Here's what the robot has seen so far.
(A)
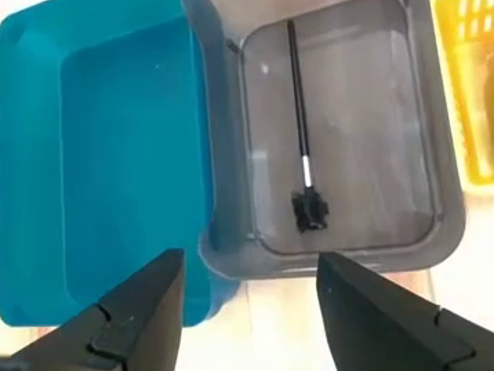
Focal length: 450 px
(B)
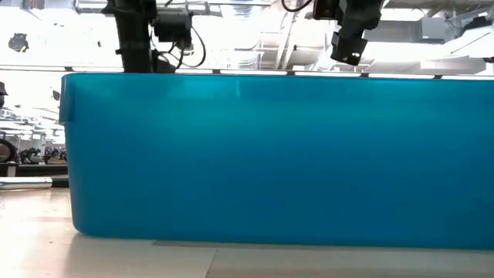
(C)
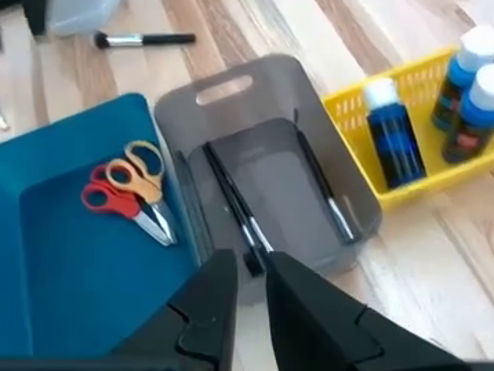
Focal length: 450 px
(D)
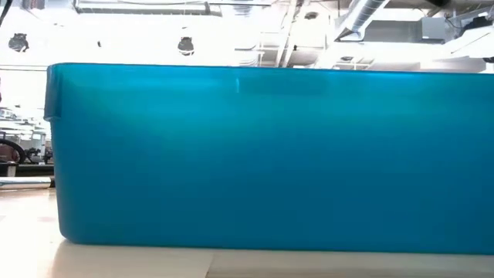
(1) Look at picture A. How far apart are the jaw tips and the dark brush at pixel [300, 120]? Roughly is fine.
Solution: 23 cm
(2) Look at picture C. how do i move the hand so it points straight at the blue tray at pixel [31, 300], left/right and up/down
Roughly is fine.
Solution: left 18 cm, down 19 cm
